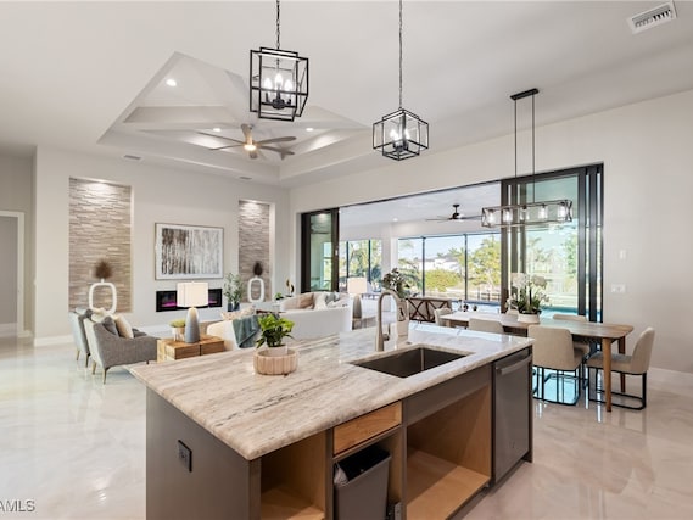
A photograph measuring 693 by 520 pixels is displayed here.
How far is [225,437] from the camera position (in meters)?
1.15

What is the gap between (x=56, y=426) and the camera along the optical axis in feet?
10.3

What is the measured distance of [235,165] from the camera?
7.89 metres

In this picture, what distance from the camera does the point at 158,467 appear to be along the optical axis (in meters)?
1.64

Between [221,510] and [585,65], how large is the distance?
4642mm

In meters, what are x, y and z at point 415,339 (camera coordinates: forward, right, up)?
(2.53, 0.46, -0.53)

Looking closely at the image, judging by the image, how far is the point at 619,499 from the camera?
88.8 inches

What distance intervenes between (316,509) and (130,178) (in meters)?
7.48

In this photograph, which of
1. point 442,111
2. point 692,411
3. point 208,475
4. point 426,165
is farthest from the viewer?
point 426,165

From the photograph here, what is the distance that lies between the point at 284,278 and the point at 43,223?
4947 mm

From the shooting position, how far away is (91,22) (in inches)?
120

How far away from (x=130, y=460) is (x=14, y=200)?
683 cm

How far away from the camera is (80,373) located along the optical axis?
4690mm

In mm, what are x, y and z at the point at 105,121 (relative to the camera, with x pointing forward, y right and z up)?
(5135, -3317, 1909)

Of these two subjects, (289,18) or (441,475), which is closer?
(441,475)

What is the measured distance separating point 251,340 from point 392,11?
354 cm

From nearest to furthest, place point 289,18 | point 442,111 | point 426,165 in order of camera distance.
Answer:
point 289,18 < point 442,111 < point 426,165

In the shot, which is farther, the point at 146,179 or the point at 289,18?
the point at 146,179

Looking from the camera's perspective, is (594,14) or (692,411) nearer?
(594,14)

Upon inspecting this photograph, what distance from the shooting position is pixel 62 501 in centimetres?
218

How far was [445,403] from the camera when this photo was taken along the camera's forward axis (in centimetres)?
184

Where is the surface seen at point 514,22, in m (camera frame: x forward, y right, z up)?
(3.08, 1.36, 1.92)

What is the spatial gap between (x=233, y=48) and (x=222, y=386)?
10.1 feet
